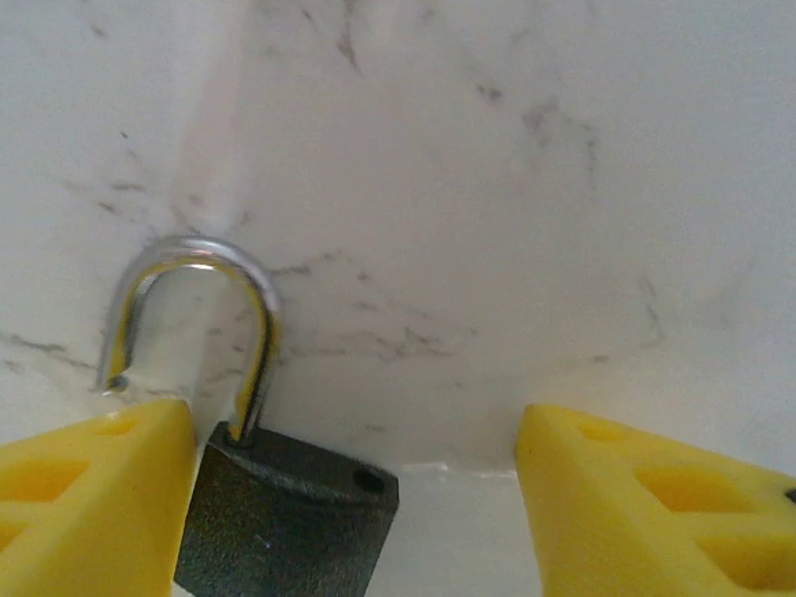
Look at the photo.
How far should you strafe to line up with the lock? Answer in a sentence.
I need to move sideways to line up with the lock, and the move is 10 mm to the left.

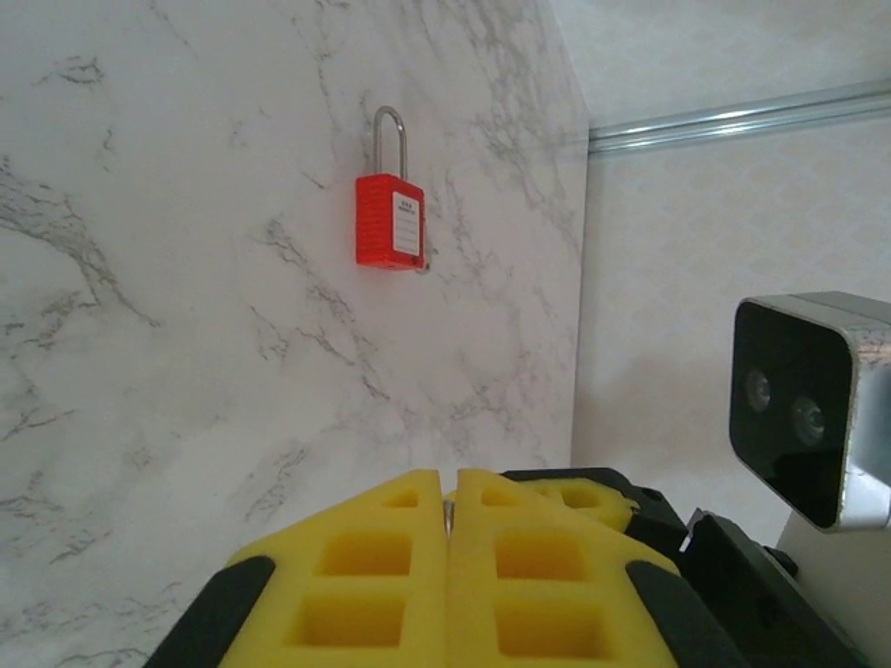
How far should you strafe to line up with the padlock? Answer in a sentence.
I need to move sideways to line up with the padlock, and the move is 33 mm to the left.

